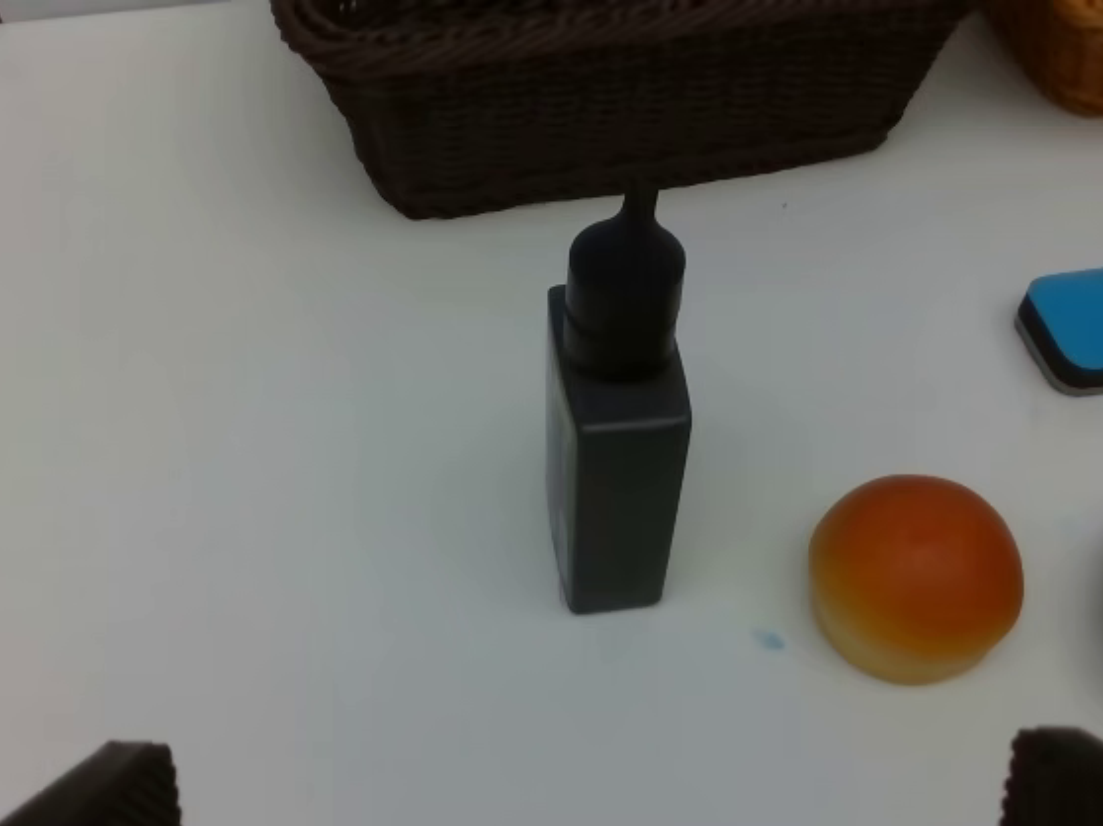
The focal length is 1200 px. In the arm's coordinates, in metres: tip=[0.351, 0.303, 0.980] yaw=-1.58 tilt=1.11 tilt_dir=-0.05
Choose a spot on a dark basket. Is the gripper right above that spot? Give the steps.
Dark basket: at (479, 103)
Spot straight below the gripper: below the image
Gap right in the image ≈ -0.021 m
Gap up in the image ≈ 0.378 m
Image right, in the arm's axes = (cos(yaw), sin(yaw)) = (cos(-1.58), sin(-1.58)) = (-0.009, -1.000)
Image up, in the arm's axes = (-sin(yaw), cos(yaw)) = (1.000, -0.009)
Move = gap right · image right + gap up · image up = -0.021 · (-0.009, -1.000) + 0.378 · (1.000, -0.009) = (0.378, 0.018) m
Target = tip + move = (0.351, 0.303) + (0.378, 0.018) = (0.729, 0.321) m
Length of the move = √(0.378² + 0.018²) = 0.378 m
Lined up (within 0.02 m)? 0.378 ≥ 0.02, so no
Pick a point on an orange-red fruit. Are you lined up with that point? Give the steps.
Orange-red fruit: at (914, 558)
Spot straight below the gripper: below the image
Gap right in the image ≈ 0.121 m
Gap up in the image ≈ 0.165 m
Image right, in the arm's axes = (cos(yaw), sin(yaw)) = (cos(-1.58), sin(-1.58)) = (-0.009, -1.000)
Image up, in the arm's axes = (-sin(yaw), cos(yaw)) = (1.000, -0.009)
Move = gap right · image right + gap up · image up = 0.121 · (-0.009, -1.000) + 0.165 · (1.000, -0.009) = (0.164, -0.122) m
Target = tip + move = (0.351, 0.303) + (0.164, -0.122) = (0.515, 0.181) m
Length of the move = √(0.164² + (-0.122)²) = 0.204 m
Lined up (within 0.02 m)? 0.204 ≥ 0.02, so no
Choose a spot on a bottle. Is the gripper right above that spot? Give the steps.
Bottle: at (619, 413)
Spot straight below the gripper: below the image
Gap right in the image ≈ 0.024 m
Gap up in the image ≈ 0.171 m
Image right, in the arm's axes = (cos(yaw), sin(yaw)) = (cos(-1.58), sin(-1.58)) = (-0.009, -1.000)
Image up, in the arm's axes = (-sin(yaw), cos(yaw)) = (1.000, -0.009)
Move = gap right · image right + gap up · image up = 0.024 · (-0.009, -1.000) + 0.171 · (1.000, -0.009) = (0.171, -0.026) m
Target = tip + move = (0.351, 0.303) + (0.171, -0.026) = (0.522, 0.277) m
Length of the move = √(0.171² + (-0.026)²) = 0.173 m
Lined up (within 0.02 m)? 0.173 ≥ 0.02, so no
